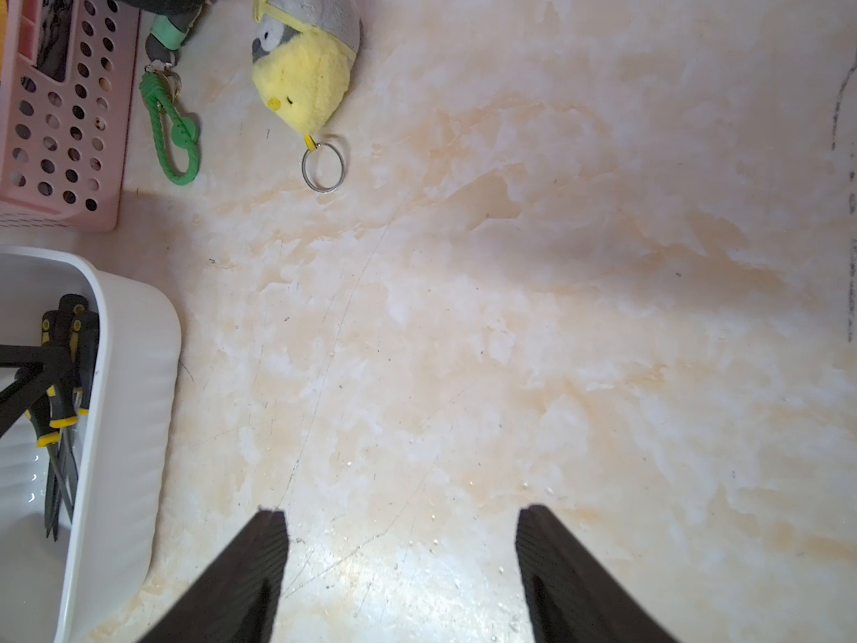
Does the yellow chick at pixel 305,75 appear on the left or right relative to the tool tip? Tell me briefly.
Easy: left.
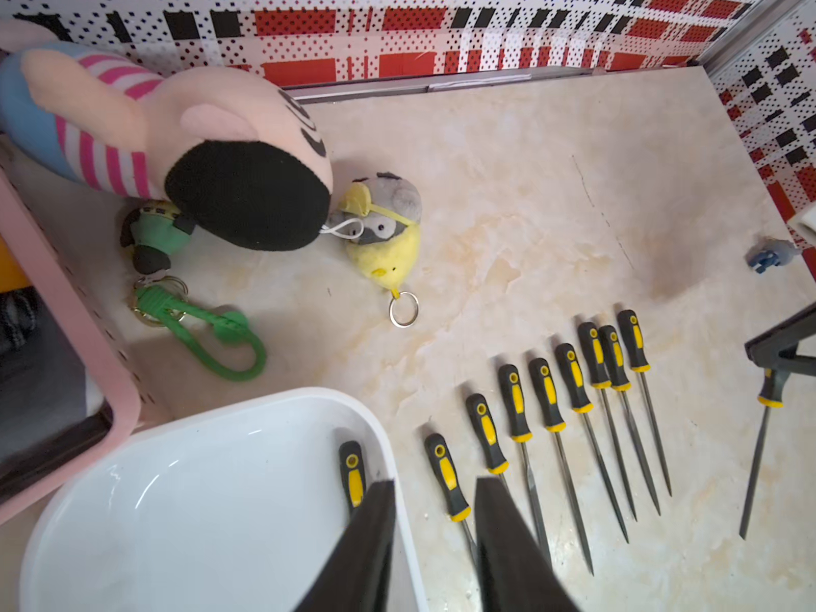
Does the storage box at pixel 177,504 appear on the left or right relative to the tool tip? Tell me briefly.
Easy: left.
